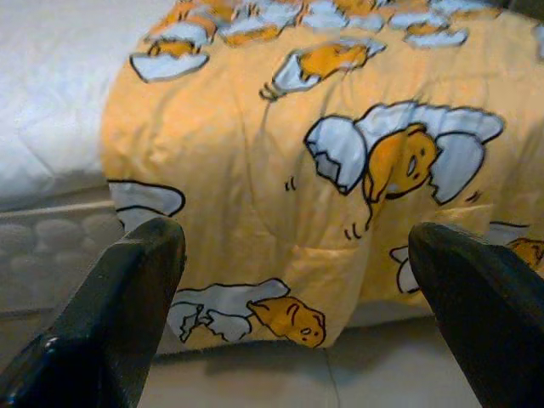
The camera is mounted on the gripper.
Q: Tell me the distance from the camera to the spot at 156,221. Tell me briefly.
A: Roughly 9.5 cm from the viewpoint.
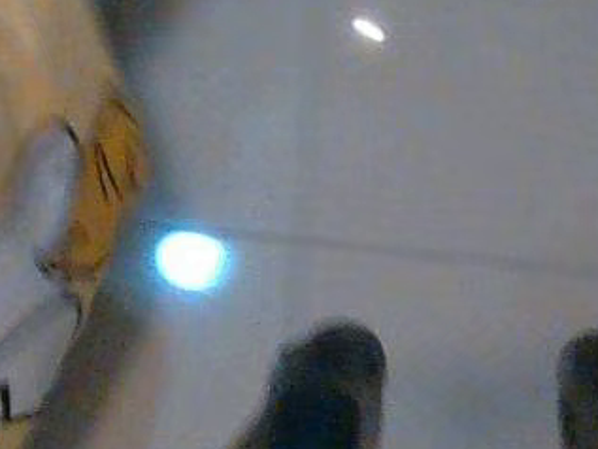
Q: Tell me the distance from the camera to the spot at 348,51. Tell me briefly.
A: Roughly 100.0 cm from the viewpoint.
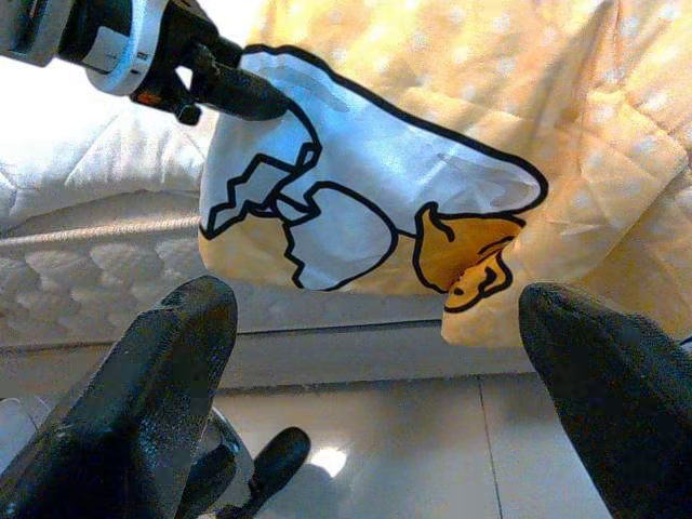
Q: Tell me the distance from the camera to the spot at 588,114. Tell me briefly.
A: Roughly 26.8 cm from the viewpoint.
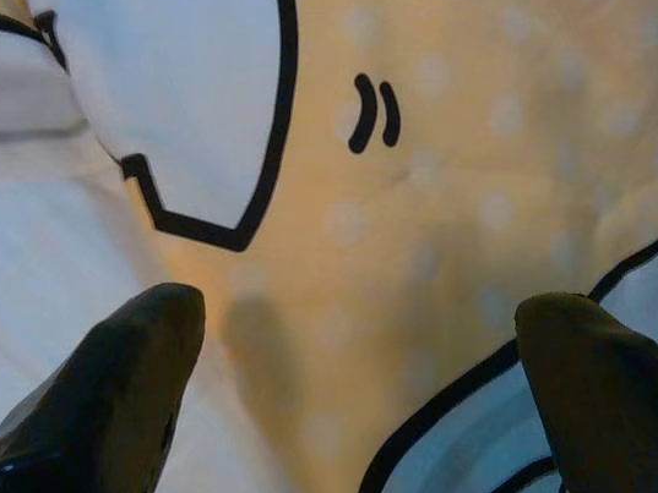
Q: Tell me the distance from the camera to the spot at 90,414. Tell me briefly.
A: Roughly 6.0 cm from the viewpoint.
